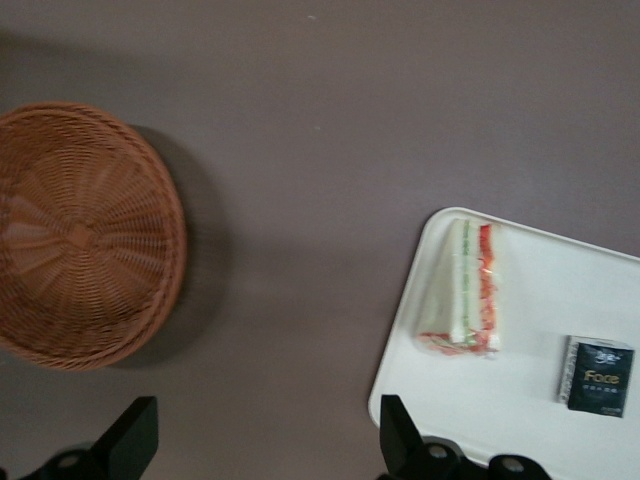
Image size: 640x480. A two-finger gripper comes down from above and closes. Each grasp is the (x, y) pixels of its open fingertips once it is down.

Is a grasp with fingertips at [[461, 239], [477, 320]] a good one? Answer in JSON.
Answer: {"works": false, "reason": "finger_hits_object"}

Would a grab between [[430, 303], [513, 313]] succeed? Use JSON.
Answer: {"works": true}

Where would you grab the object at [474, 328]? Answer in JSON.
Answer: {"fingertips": [[440, 286], [507, 290]]}

